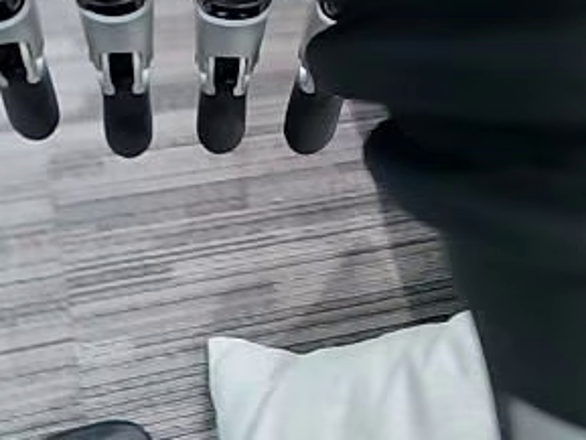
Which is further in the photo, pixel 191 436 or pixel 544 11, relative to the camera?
pixel 191 436

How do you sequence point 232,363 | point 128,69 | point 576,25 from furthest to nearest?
point 232,363 > point 128,69 > point 576,25

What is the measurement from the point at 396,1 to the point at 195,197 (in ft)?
1.80

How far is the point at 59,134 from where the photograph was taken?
0.58m

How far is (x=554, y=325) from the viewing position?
6.9cm

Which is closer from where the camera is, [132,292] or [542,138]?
[542,138]

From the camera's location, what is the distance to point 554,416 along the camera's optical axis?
0.252 feet

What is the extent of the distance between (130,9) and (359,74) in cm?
8.9

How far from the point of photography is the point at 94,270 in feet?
1.80

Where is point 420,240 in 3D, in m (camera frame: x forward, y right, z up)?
(0.655, 0.124, -0.021)

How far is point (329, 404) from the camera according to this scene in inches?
17.29

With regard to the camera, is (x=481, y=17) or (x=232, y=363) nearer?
(x=481, y=17)

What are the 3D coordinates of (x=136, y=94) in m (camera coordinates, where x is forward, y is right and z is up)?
(0.175, -0.044, 0.035)

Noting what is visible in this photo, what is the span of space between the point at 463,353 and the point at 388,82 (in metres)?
0.38

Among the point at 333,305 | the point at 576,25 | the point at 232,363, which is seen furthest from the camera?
the point at 333,305

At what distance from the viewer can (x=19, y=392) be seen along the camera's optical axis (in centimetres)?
49.7

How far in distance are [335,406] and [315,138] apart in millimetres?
290

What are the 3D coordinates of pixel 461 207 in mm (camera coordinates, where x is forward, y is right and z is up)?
(68, 17, 1)

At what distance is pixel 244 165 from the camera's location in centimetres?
62.8

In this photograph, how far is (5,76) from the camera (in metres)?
0.15

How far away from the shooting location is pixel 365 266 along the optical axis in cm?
62.7

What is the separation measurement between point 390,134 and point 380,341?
40.1 cm
